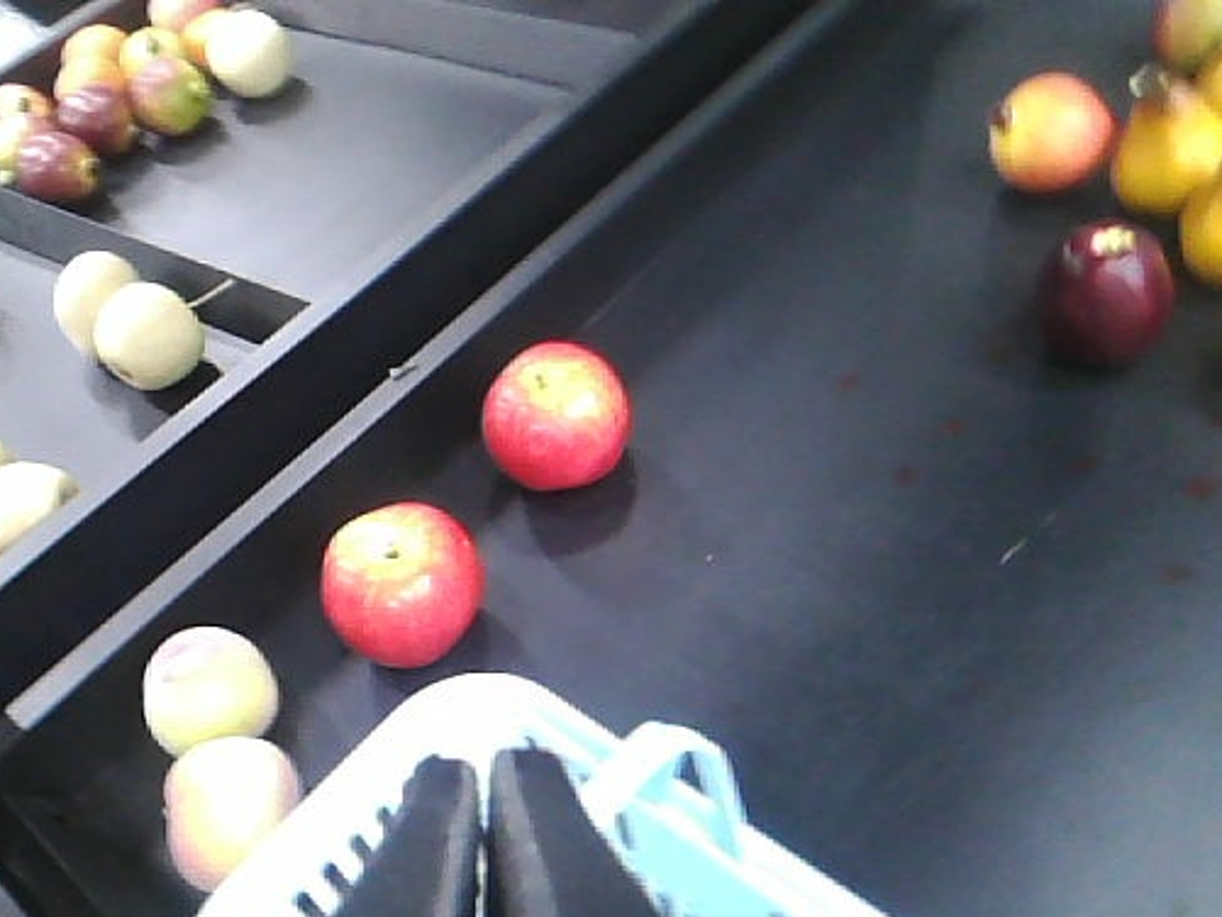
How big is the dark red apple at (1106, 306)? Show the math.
Actual span ≈ 8.4 cm
Opposite edges: (1106, 220), (1106, 367)
Span in pixels = 367 - 220 = 147 px
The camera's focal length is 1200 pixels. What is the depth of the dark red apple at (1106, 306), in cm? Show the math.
Depth = focal length · actual span / span in pixels = 1200 · 8.4 / 147 = 68.6 cm
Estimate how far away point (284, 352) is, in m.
0.844
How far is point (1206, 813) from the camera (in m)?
0.552
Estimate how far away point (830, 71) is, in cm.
98.1
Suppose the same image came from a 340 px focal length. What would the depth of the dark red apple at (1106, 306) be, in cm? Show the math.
Depth = focal length · actual span / span in pixels = 340 · 8.4 / 147 = 19.4 cm
